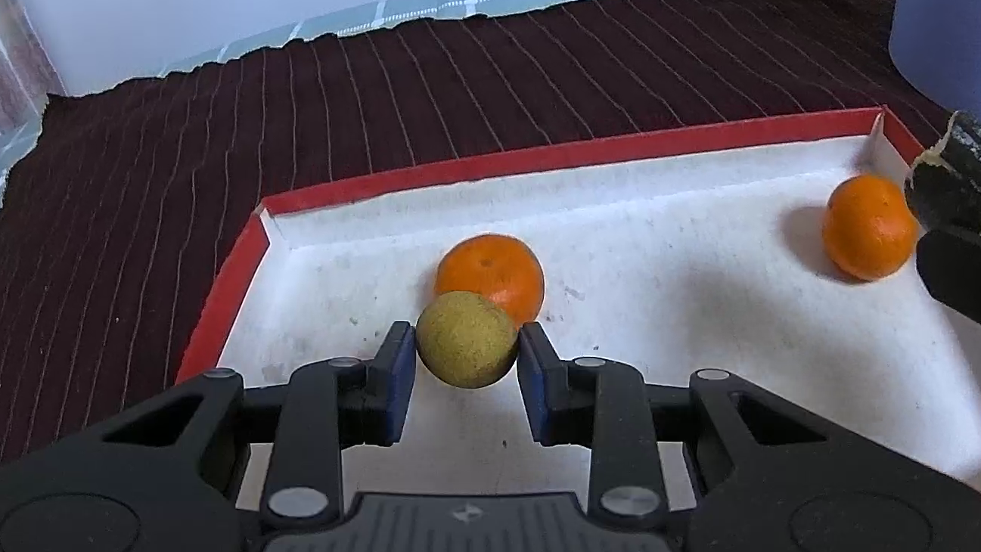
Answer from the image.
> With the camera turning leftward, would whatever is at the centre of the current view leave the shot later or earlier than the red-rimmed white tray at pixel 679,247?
later
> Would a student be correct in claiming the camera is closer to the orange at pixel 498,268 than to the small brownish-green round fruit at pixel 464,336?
no
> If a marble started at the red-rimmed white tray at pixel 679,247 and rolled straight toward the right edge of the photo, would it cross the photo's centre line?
no
